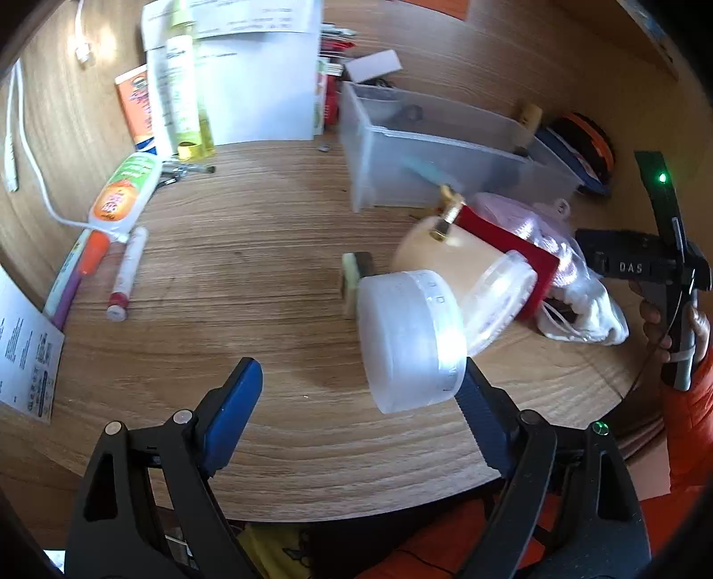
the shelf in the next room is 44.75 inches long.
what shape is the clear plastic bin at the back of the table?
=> it's a rectangular box shape with an open top.
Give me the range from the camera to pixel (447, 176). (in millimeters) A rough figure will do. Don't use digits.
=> Two hundred eight millimetres
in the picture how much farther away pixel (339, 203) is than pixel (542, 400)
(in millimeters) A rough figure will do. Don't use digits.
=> Eighty-eight millimetres
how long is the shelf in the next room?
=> the shelf in the next room is 44.75 inches long.
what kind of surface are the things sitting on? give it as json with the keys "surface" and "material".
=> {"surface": "table", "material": "wood or wood-look"}
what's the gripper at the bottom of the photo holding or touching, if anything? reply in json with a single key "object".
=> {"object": "translucent white round plastic container"}
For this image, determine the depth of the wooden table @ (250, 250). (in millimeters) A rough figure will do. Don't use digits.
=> One hundred eighty-nine millimetres
